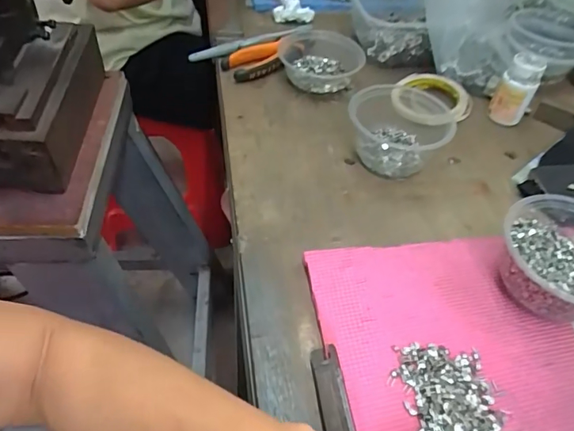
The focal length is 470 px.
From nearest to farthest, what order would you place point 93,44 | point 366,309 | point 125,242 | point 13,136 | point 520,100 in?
point 366,309 → point 13,136 → point 520,100 → point 93,44 → point 125,242

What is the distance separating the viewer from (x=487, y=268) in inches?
17.00

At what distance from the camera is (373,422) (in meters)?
0.338

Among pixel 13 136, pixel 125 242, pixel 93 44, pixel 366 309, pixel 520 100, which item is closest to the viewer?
pixel 366 309

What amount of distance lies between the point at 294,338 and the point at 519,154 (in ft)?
1.230

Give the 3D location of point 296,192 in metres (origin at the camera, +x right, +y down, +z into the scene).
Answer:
(0.010, -0.024, 0.501)

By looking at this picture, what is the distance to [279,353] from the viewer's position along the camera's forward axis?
0.381 m

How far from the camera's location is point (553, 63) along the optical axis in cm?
62.5

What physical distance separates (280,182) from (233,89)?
18.5 centimetres

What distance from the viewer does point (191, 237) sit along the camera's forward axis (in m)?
0.959

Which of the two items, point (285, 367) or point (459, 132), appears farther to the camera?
point (459, 132)

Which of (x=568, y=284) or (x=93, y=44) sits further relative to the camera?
(x=93, y=44)

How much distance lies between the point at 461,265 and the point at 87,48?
0.540 m

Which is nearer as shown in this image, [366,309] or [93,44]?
[366,309]

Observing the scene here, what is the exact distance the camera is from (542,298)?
376 mm

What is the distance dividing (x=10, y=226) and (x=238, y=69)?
335 millimetres

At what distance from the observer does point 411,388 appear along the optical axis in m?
0.355

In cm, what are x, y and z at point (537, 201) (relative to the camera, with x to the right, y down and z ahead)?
(22.4, -1.2, 41.4)

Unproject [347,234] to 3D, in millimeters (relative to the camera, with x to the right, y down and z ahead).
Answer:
(61, 19, 472)

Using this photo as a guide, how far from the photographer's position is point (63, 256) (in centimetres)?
53.3

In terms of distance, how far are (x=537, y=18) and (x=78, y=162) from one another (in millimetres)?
661

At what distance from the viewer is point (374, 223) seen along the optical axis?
18.77 inches

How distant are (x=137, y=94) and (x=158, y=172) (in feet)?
0.448
